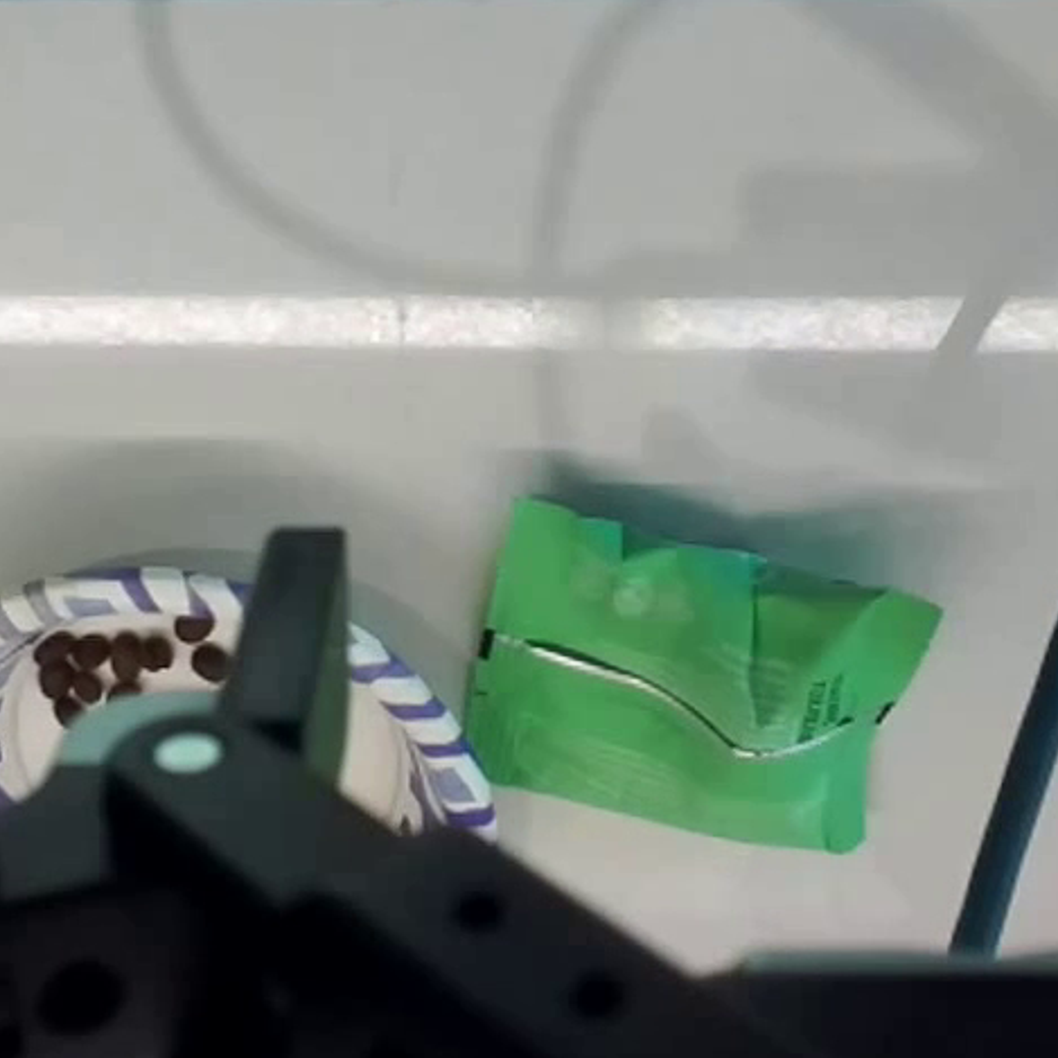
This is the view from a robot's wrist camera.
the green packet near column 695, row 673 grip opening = 9.2 cm
